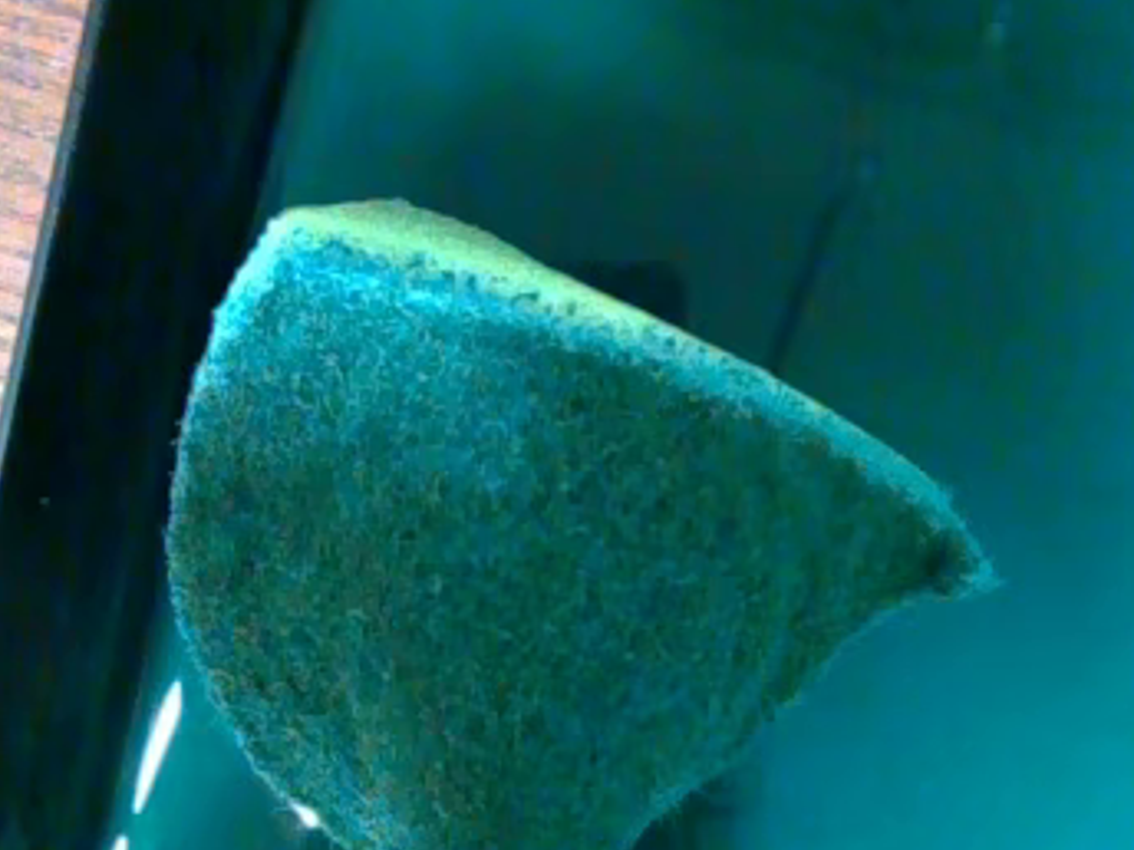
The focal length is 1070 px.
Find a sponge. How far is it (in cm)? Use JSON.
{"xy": [538, 538], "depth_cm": 8.0}
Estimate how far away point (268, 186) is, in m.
0.127
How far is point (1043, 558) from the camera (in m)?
0.131
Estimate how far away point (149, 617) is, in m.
0.136
